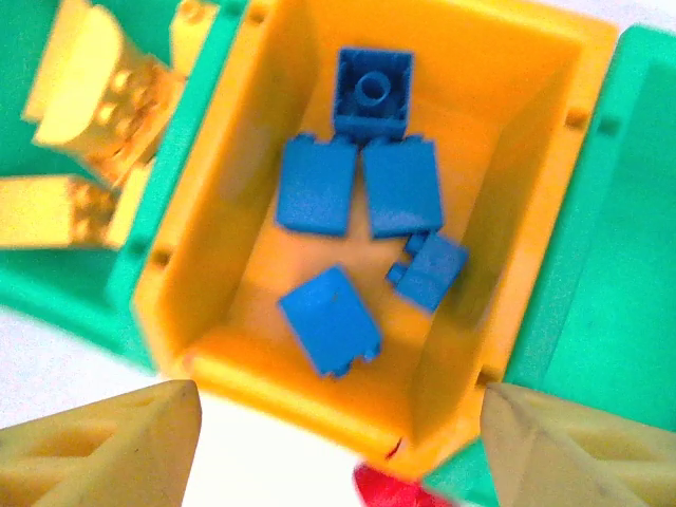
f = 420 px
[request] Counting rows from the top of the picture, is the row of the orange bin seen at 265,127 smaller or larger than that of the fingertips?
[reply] Smaller.
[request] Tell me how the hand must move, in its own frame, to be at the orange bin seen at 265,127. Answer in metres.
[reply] Left 0.031 m, up 0.042 m, forward 0.106 m.
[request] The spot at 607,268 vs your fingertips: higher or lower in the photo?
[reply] Higher.
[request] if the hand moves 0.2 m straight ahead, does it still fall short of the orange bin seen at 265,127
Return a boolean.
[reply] False
